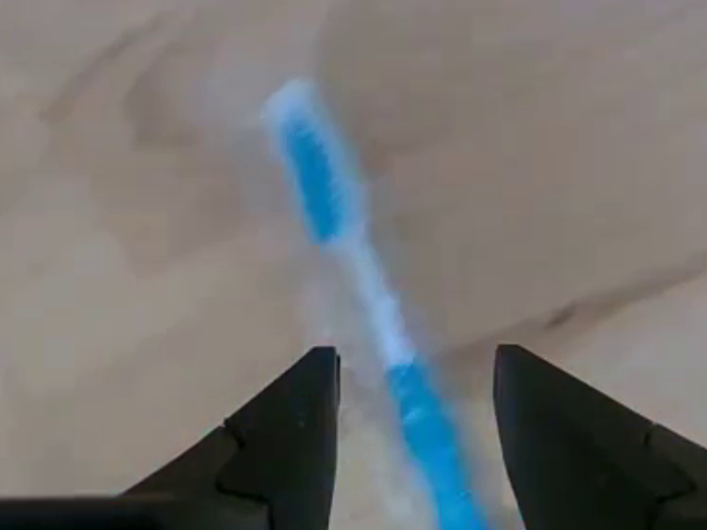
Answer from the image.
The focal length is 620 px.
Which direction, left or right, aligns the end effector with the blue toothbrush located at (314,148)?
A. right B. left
B
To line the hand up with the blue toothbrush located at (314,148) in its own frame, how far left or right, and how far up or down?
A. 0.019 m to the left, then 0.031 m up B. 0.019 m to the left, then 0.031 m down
A
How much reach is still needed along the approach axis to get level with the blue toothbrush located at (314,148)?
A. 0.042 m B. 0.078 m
A
